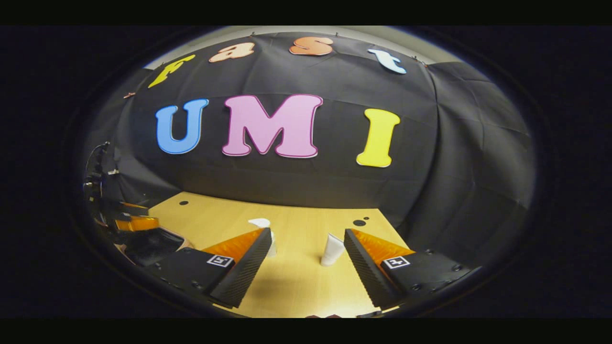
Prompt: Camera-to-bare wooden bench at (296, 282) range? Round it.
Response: 11 inches

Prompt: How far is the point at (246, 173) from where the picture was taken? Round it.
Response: 23 inches

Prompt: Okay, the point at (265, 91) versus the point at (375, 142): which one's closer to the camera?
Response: The point at (265, 91)

